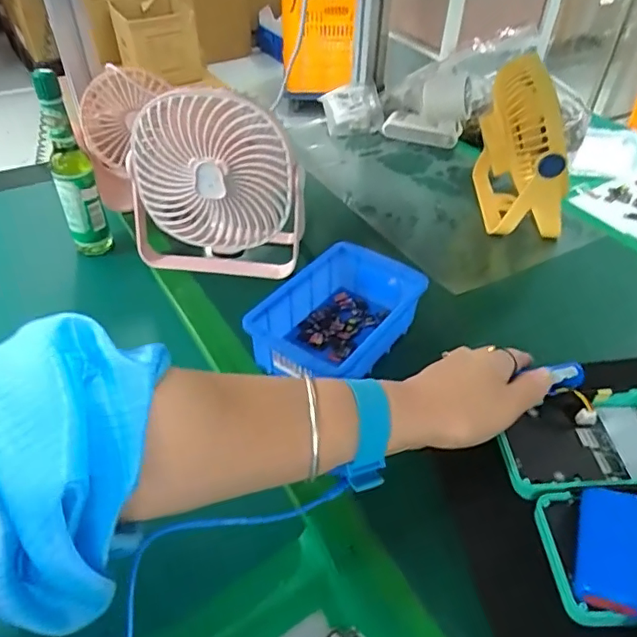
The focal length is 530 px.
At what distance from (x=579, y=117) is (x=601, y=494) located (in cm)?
66.2

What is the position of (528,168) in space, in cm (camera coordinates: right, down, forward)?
(21.7, -15.4, 54.6)

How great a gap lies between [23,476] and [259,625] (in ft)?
0.615

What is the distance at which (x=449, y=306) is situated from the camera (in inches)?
24.92

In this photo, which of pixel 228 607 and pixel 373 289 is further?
pixel 373 289

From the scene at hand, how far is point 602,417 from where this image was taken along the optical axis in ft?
1.277

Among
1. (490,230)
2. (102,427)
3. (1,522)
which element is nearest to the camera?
(1,522)

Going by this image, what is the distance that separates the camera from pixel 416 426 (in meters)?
0.325

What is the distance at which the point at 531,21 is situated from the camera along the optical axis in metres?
0.809

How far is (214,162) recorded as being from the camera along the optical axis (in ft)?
1.556

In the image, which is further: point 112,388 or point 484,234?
point 484,234

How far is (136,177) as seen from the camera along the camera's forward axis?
0.500 metres

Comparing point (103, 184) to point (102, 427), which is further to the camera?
point (103, 184)

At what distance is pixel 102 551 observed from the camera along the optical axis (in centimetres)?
23.7

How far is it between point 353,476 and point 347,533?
0.057 metres

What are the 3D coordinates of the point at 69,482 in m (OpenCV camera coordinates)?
(-0.098, 0.064, 0.208)

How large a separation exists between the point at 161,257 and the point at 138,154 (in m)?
0.110

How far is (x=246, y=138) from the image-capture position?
46.1cm

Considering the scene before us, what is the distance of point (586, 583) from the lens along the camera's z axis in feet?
0.938

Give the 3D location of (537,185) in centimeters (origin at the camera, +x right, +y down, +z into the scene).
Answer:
(23.0, -14.0, 55.7)

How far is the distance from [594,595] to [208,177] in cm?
41.7

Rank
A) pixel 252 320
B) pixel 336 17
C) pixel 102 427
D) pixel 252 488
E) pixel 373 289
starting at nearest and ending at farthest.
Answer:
1. pixel 102 427
2. pixel 252 488
3. pixel 252 320
4. pixel 373 289
5. pixel 336 17

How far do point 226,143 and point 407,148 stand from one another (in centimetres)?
37.9
